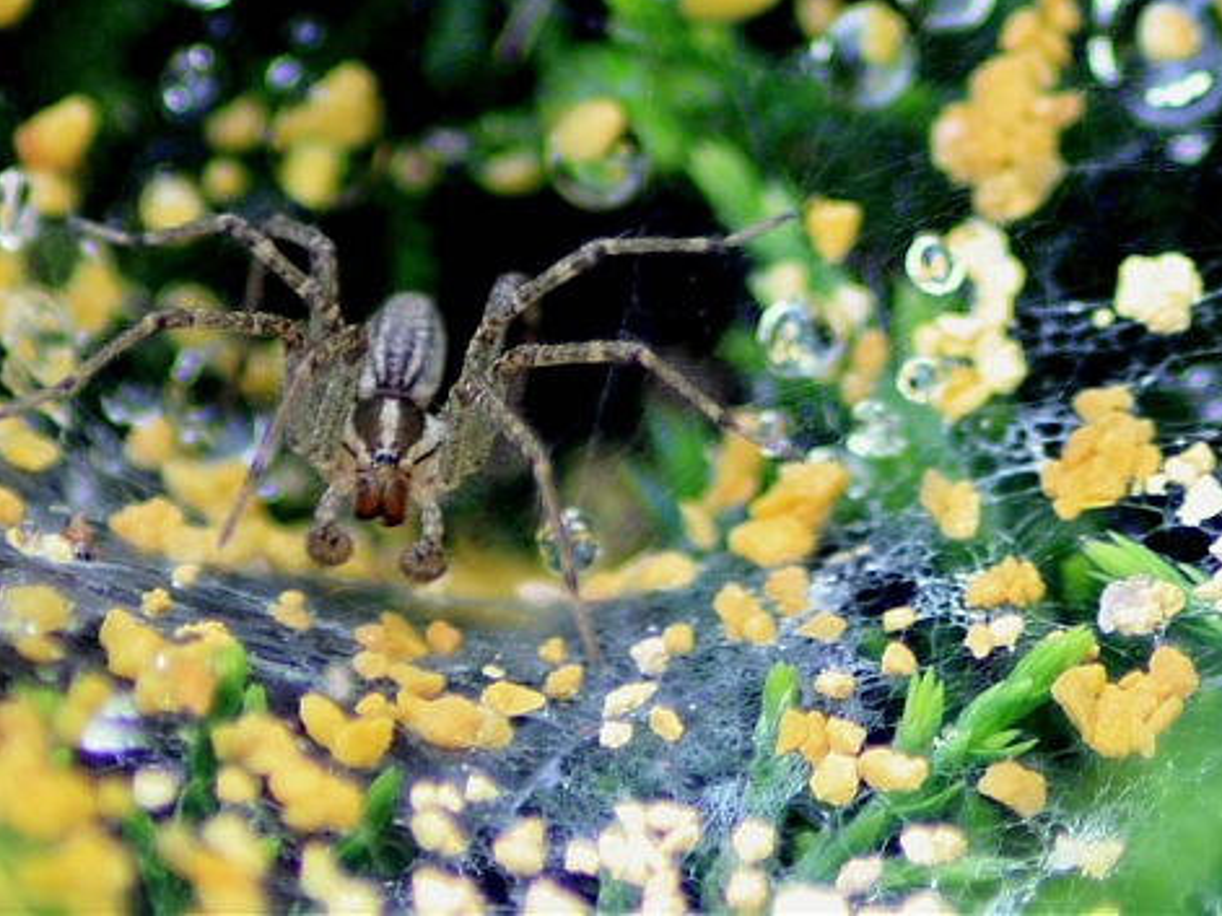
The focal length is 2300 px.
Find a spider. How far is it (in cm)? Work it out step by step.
Position in the image: (400, 385)
Endpoints: (3, 408), (751, 432)
Size in the image = √((751 − 3)² + (432 − 408)²) = 748 px
Actual size ≈ 2.6 cm
Depth = focal length × actual size / size in the image = 2300 × 2.6 / 748 = 8.0 cm
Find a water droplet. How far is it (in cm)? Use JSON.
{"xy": [1168, 16], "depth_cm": 7.4}
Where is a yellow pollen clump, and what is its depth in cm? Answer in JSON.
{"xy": [1013, 112], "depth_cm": 7.5}
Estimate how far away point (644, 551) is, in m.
0.079
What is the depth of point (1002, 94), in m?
0.075
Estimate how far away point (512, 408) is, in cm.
8.1
